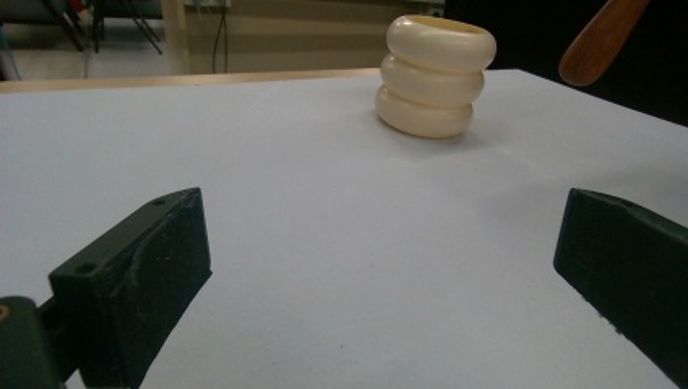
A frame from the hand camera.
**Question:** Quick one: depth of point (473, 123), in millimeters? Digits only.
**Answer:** 409

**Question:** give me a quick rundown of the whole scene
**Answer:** The gripper's dark jaws are spread over a plain white tabletop. A cream, ribbed, cup-like object stands near the far edge, and the end of a brown wooden-looking piece pokes in at the upper right. Some dark chair legs show in the background at the upper left.

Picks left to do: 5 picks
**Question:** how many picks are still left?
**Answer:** There are 5 picks left.

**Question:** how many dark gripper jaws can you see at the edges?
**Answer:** There are two dark gripper jaws in view.

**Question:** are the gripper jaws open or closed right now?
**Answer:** Open, nothing between the tips

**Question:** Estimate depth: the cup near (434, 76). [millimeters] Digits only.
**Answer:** 316

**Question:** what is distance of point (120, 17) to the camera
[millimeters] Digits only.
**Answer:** 2965

